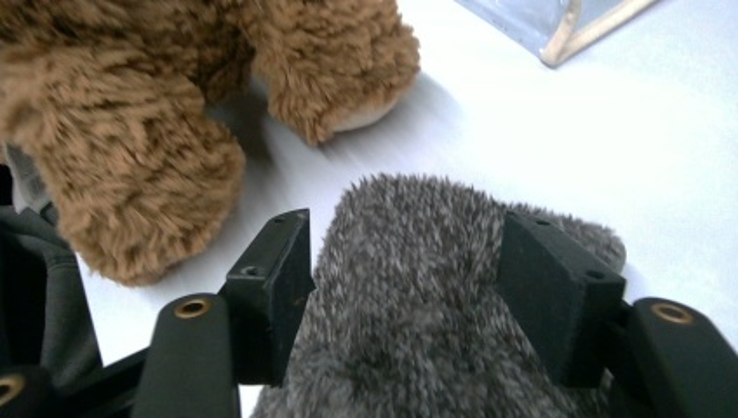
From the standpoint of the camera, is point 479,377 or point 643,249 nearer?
point 479,377

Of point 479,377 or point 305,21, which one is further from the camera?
point 305,21

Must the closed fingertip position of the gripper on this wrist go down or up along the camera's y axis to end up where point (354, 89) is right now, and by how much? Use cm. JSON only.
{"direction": "up", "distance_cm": 6.8}

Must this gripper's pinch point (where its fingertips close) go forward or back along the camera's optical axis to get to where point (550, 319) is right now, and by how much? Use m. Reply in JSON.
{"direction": "back", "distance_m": 0.032}

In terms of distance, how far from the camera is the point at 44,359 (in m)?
0.270

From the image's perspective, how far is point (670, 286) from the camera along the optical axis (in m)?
0.149

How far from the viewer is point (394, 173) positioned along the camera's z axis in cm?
20.1

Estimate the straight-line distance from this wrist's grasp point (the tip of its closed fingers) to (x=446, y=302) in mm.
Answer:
50

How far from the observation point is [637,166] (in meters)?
0.177

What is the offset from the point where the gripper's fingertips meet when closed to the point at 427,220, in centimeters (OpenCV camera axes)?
(1.8, -0.4, 5.9)

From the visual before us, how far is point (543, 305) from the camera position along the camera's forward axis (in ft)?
0.271

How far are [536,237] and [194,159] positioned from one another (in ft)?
0.471

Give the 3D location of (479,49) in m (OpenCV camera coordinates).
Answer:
(0.070, -0.100, 0.235)

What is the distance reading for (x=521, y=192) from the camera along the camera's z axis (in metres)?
0.182

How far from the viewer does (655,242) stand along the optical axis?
0.519 ft

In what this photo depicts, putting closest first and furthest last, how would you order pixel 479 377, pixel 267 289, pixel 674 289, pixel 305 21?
pixel 267 289 → pixel 479 377 → pixel 674 289 → pixel 305 21

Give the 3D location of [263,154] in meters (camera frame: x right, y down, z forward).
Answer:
(-0.062, -0.033, 0.225)

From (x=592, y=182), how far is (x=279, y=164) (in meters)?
0.163

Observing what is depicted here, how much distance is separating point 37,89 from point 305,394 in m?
0.158

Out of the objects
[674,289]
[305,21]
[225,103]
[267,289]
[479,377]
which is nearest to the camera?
[267,289]

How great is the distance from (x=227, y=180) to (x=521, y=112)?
0.157m

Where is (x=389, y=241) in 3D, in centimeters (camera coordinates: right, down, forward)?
(1.0, 1.4, 17.0)

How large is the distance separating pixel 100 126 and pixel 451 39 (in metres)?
0.203

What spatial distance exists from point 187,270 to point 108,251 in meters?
0.039

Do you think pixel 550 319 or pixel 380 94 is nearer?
pixel 550 319

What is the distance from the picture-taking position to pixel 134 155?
0.156m

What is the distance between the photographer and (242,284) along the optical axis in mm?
69
